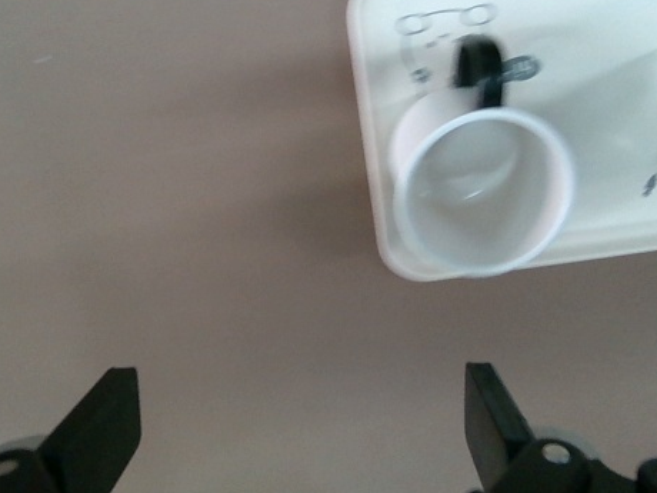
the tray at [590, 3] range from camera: 34.3 cm
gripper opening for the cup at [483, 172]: 11.4 cm
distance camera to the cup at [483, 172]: 37.9 cm
